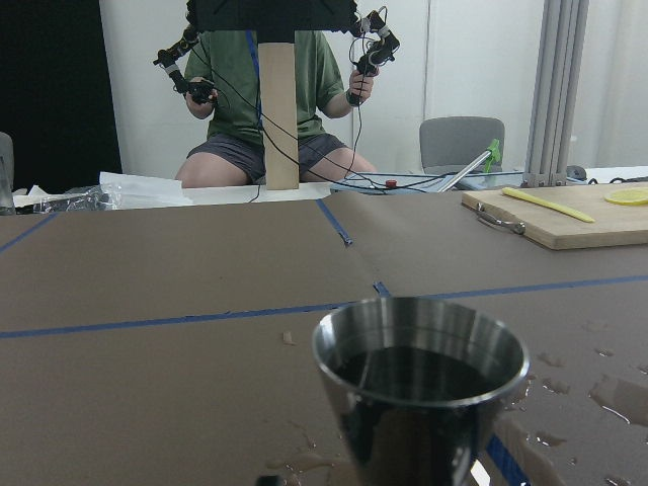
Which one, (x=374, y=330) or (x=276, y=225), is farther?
(x=276, y=225)

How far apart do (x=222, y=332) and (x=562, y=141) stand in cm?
67.4

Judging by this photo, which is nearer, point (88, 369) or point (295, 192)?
point (88, 369)

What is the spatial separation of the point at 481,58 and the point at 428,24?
1.211 feet

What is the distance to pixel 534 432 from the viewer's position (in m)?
0.245

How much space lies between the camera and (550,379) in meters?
0.289

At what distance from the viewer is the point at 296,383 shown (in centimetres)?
29.0

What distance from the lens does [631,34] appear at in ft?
7.871

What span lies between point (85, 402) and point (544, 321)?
0.321 m

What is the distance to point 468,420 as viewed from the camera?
0.451 ft

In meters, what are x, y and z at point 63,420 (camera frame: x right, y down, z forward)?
(-0.145, 0.097, 0.261)

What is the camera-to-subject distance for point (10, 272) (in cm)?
47.9

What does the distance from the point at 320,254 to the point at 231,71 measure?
1.362 metres

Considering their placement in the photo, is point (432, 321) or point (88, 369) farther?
point (88, 369)

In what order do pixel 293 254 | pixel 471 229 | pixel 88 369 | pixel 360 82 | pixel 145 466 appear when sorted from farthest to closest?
pixel 360 82
pixel 471 229
pixel 293 254
pixel 88 369
pixel 145 466

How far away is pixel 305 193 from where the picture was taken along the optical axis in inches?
51.32

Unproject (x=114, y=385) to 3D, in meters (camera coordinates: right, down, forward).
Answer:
(-0.130, 0.087, 0.292)

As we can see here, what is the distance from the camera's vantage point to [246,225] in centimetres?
63.1

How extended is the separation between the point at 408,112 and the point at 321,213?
2.188m

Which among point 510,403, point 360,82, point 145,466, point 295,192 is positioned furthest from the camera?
point 360,82

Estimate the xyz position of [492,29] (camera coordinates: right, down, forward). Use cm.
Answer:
(94.3, -121.2, 263.9)

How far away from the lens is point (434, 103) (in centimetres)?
270.9

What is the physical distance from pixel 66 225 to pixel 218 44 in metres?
1.232
